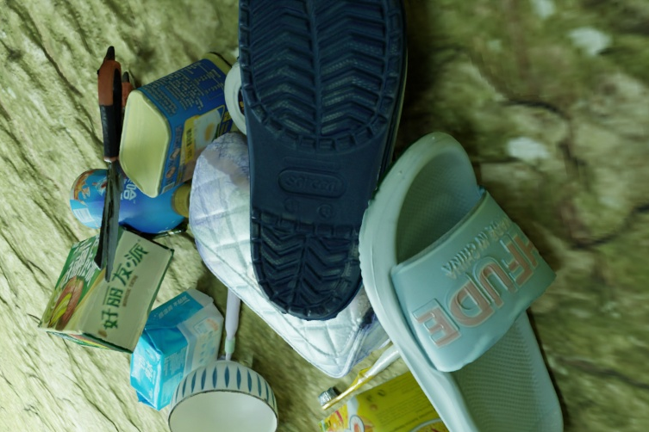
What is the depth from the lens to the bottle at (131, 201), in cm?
77.6
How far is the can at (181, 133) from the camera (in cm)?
65.5
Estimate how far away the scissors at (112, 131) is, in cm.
68.2
